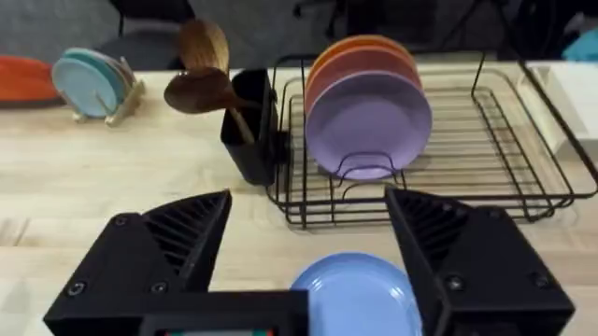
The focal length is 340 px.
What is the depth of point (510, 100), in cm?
62.3
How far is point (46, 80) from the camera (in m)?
0.65
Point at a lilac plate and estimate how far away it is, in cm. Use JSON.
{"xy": [368, 121], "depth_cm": 49.3}
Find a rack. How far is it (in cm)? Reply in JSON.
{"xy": [523, 153], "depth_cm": 53.5}
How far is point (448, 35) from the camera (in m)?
2.27
